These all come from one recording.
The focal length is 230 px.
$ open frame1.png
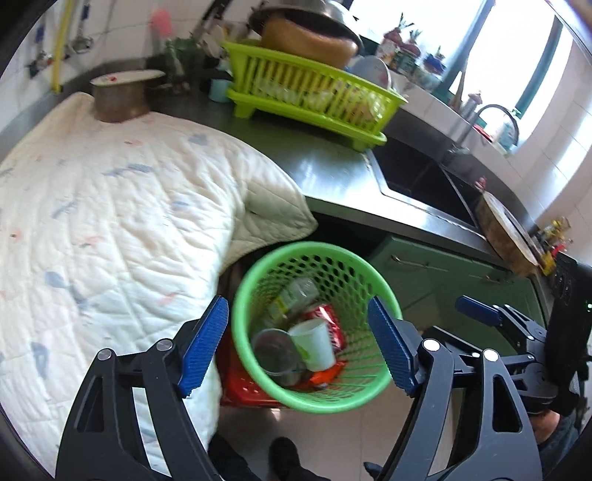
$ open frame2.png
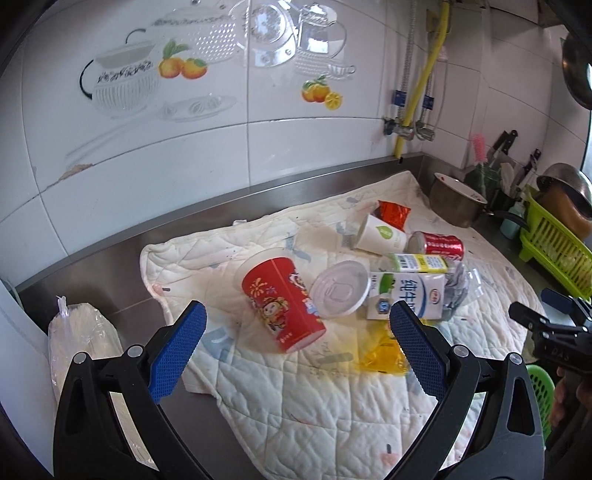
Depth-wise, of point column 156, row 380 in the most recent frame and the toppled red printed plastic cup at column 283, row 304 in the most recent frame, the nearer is point column 156, row 380 in the most recent frame.
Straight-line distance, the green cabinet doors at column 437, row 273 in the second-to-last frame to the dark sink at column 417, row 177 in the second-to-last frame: 0.470 m.
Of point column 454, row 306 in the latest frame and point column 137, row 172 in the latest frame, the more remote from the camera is point column 454, row 306 in the latest frame.
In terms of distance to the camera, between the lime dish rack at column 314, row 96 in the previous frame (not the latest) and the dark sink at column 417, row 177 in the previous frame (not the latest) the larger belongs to the dark sink.
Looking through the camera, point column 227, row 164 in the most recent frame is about 0.319 m away.
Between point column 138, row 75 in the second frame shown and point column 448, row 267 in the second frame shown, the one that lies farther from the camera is point column 448, row 267 in the second frame shown.
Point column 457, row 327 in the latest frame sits 0.284 m from the camera.
